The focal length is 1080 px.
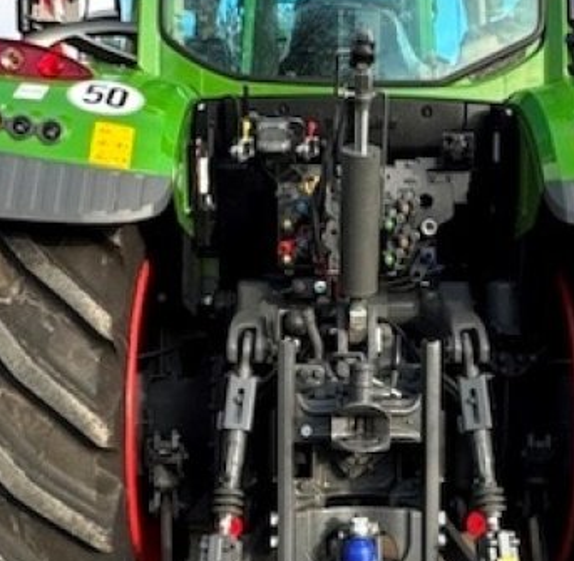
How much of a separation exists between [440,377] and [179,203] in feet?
2.88

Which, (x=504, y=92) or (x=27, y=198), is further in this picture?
(x=504, y=92)

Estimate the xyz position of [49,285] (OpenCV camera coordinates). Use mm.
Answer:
(-585, 10, 2696)

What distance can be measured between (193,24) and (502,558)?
6.76 feet

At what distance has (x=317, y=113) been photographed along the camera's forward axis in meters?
3.25

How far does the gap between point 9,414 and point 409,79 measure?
1.65 meters

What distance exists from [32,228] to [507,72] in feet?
5.49

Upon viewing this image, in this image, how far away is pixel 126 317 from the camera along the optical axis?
2886mm

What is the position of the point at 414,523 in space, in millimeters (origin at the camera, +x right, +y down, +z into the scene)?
(307, 581, 2608)

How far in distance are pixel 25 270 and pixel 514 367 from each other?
1.38 metres

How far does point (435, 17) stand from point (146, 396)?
1607 mm

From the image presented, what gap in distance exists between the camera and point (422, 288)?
3243mm

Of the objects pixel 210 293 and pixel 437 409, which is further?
pixel 210 293

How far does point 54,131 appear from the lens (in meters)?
2.66

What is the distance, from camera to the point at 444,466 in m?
2.88

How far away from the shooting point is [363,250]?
267 cm

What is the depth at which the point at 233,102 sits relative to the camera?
3.23 m

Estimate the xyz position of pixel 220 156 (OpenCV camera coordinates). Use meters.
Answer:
(-0.20, -0.37, 3.24)

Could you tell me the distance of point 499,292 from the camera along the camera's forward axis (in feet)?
10.5

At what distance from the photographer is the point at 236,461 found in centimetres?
268

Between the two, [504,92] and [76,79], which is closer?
[76,79]
